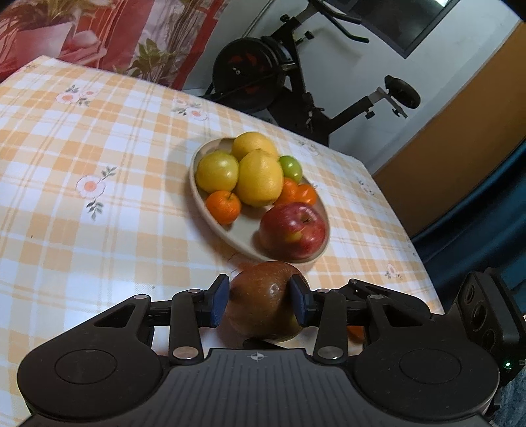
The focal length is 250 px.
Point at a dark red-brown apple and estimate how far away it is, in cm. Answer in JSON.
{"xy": [260, 305], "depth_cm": 13.8}
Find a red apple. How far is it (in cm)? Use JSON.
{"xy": [293, 230], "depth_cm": 22.8}
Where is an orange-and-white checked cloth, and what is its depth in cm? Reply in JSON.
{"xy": [82, 148], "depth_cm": 21.2}
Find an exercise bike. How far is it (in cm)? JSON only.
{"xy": [279, 72], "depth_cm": 111.9}
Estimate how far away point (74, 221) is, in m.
0.170
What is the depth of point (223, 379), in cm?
5.0
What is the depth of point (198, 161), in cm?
26.5
